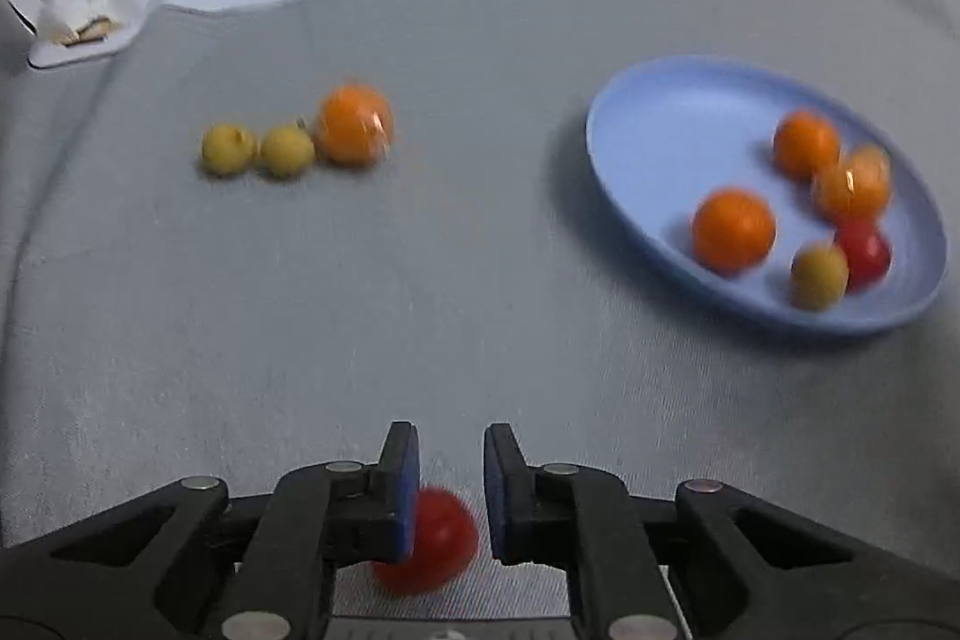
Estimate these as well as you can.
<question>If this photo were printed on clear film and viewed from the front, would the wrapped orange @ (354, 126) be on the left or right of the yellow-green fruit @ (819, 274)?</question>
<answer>Left</answer>
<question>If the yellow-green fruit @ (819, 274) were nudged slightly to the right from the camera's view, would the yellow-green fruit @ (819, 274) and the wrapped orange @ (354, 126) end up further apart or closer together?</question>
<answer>Further apart</answer>
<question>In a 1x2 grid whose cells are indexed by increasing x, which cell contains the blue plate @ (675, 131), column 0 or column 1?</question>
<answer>Column 1</answer>
